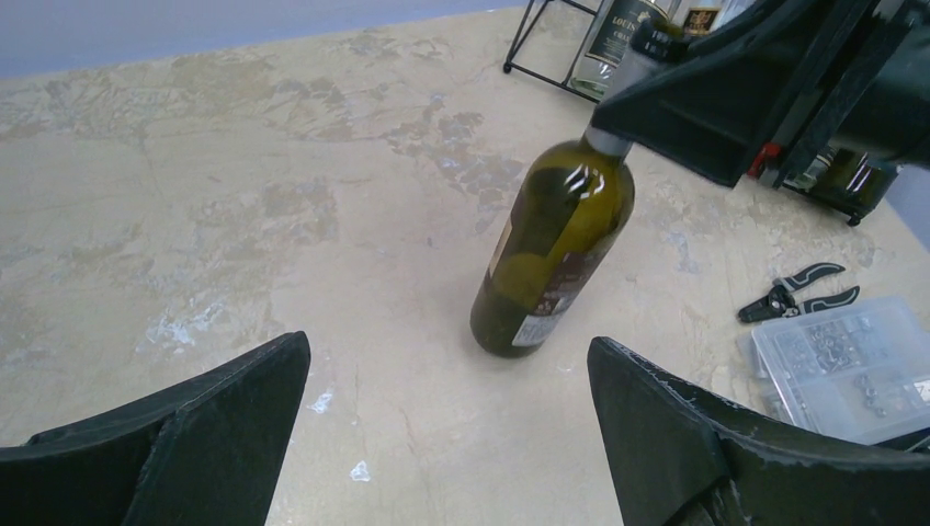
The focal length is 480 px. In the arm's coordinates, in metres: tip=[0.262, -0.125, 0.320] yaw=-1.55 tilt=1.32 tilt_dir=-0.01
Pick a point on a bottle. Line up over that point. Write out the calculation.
Bottle: pixel (573, 205)
Spot straight below the gripper: (406, 450)
Error right in the picture ≈ 0.087 m
Error up in the picture ≈ 0.125 m
Picture right, in the arm's axes = (cos(yaw), sin(yaw)) = (cos(-1.55), sin(-1.55)) = (0.021, -1.000)
Picture up, in the arm's axes = (-sin(yaw), cos(yaw)) = (1.000, 0.021)
Move = error right × picture right + error up × picture up = 0.087 × (0.021, -1.000) + 0.125 × (1.000, 0.021) = (0.127, -0.084) m
Goal = tip + move = (0.262, -0.125) + (0.127, -0.084) = (0.389, -0.209) m
Length of the move = √(0.127² + (-0.084)²) = 0.152 m
Already lined up (within 0.02 m)? 0.152 ≥ 0.02, so no
